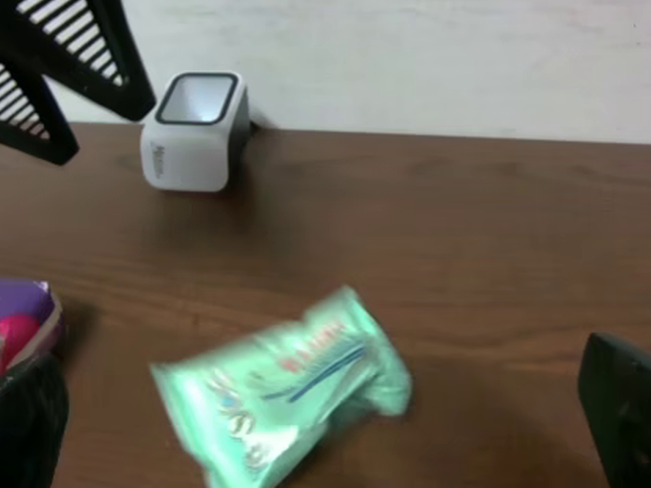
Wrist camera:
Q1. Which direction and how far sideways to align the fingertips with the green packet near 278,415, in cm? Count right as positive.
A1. -1.7

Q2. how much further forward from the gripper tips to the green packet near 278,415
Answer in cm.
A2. 11.2

